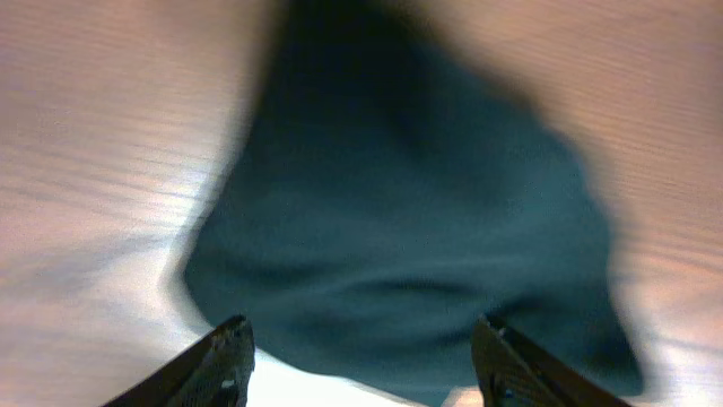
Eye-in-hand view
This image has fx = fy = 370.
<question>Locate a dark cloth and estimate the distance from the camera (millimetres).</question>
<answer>x=394, y=226, 210 mm</answer>
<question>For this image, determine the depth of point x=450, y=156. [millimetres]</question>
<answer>around 214 mm</answer>
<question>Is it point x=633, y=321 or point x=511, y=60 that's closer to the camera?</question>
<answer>point x=511, y=60</answer>
